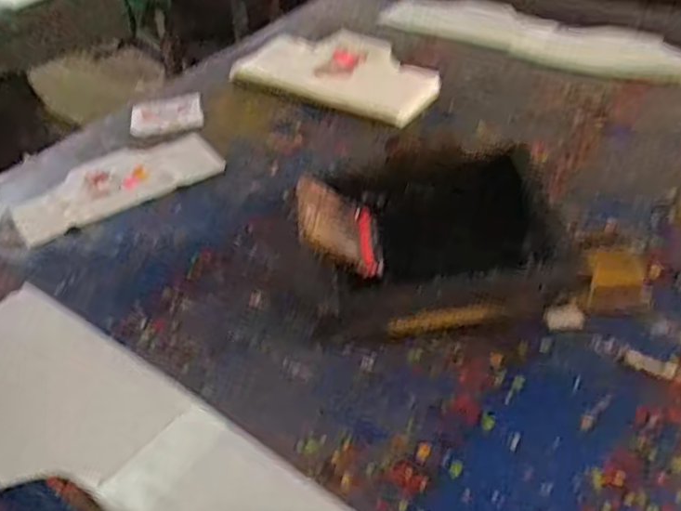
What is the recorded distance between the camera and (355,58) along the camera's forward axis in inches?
46.15

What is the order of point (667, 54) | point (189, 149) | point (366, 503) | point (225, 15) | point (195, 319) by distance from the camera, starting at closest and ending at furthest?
point (366, 503)
point (195, 319)
point (189, 149)
point (667, 54)
point (225, 15)

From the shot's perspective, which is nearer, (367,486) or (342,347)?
(367,486)

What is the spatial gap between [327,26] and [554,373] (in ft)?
2.891

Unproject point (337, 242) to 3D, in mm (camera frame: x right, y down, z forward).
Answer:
(-3, -14, 749)

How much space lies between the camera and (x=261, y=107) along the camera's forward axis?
1.086m

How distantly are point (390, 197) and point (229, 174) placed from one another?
0.790 ft

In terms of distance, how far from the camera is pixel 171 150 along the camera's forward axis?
100.2cm

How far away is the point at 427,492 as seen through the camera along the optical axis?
0.586m

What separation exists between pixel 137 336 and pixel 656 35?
1057 millimetres

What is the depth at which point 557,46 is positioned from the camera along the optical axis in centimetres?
124.1

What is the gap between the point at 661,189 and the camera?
90.1 centimetres

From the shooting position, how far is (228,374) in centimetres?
69.1

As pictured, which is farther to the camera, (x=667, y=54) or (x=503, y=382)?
(x=667, y=54)

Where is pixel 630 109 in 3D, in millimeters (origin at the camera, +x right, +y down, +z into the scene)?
(428, -216, 1056)

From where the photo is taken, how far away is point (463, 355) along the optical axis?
69.6 cm

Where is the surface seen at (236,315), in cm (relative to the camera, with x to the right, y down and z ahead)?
(-11.3, 6.5, 75.0)

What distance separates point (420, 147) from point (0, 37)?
1216 millimetres

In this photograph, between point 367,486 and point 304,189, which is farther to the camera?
point 304,189

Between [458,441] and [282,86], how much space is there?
69.5cm

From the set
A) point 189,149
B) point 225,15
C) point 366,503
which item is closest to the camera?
point 366,503

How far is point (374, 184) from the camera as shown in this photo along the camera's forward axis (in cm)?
87.1

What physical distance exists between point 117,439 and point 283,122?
570 millimetres
